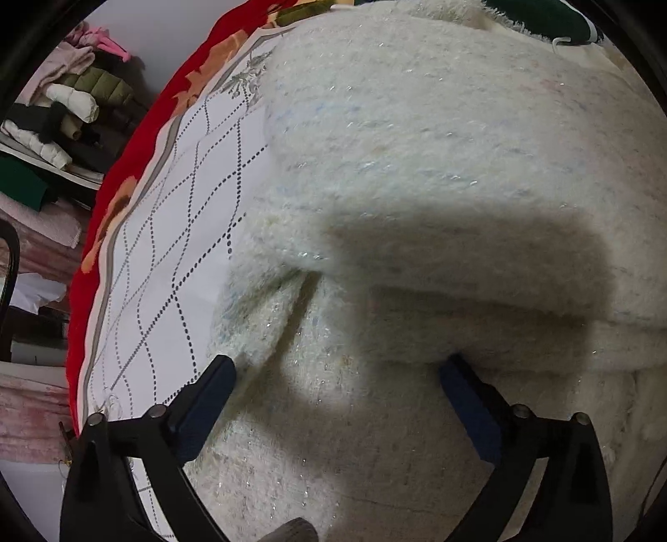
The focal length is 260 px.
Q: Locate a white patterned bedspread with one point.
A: 167,233
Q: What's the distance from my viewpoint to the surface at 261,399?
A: 4.8 inches
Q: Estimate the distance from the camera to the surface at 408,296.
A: 4.2 inches
